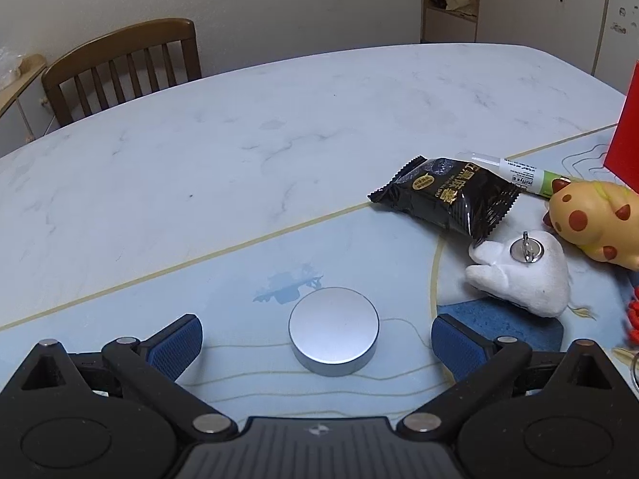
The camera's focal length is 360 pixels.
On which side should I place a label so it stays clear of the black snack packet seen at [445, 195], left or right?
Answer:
left
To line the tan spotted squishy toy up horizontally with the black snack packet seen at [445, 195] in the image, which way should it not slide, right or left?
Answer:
right
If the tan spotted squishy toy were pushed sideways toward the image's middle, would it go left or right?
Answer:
left
